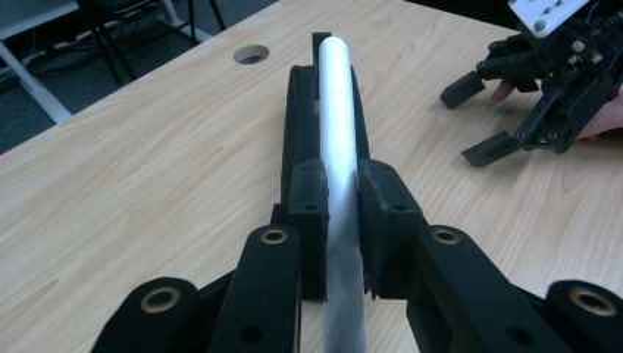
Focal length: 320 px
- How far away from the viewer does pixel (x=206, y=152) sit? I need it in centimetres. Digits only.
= 32.9
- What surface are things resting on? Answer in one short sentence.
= They are on a light wood-grain table.
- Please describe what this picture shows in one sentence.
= A black gripper holds a long white rod-like object, with a black holder or block beneath it, while another black gripper with a hand partly visible behind it is at the right.
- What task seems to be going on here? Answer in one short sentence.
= A gripper seems to be picking up or placing a white, rod-shaped object at a black holder.
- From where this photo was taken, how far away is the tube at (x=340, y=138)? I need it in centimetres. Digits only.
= 11.0
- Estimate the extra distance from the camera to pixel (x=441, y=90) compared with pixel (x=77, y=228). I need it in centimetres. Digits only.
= 8.3
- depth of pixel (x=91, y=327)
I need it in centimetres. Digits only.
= 22.8
